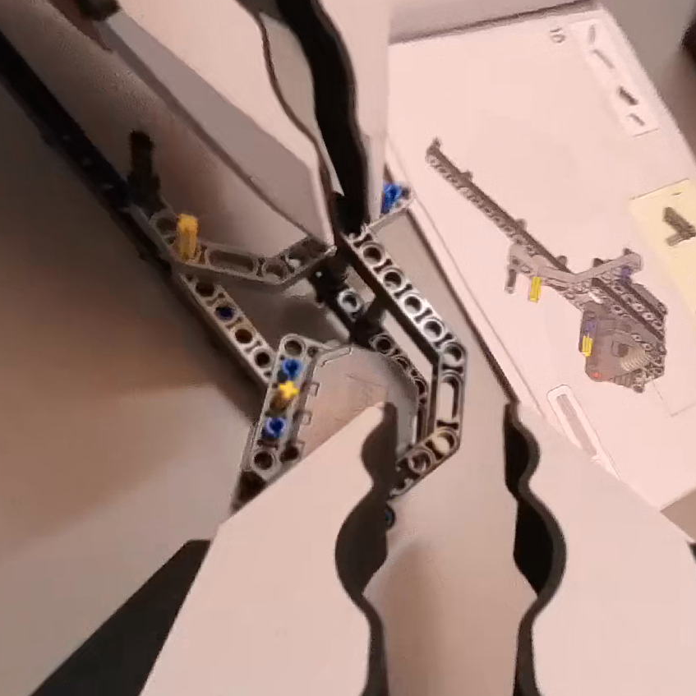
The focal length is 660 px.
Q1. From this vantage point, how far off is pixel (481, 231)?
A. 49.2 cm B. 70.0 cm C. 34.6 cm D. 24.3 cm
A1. D. 24.3 cm

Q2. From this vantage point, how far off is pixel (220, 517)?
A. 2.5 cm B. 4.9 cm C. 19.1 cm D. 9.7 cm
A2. C. 19.1 cm

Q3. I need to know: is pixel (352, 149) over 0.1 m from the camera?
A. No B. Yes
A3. B. Yes

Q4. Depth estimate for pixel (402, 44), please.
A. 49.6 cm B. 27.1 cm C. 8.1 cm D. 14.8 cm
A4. B. 27.1 cm

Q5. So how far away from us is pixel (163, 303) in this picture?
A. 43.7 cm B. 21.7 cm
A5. B. 21.7 cm

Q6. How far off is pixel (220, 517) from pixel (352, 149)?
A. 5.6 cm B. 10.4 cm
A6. B. 10.4 cm

